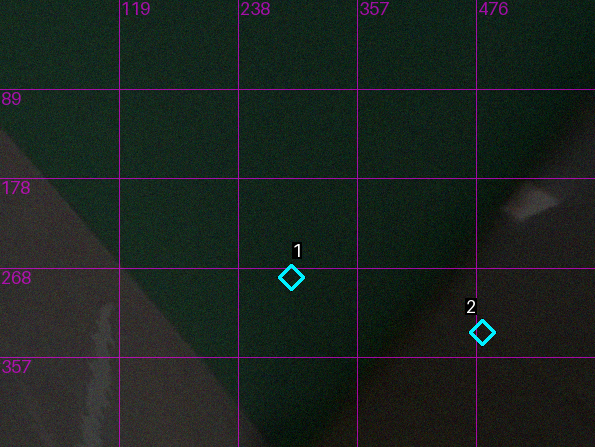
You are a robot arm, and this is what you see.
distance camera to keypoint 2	7 centimeters
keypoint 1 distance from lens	8 centimeters
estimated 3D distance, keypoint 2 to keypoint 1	2 centimeters
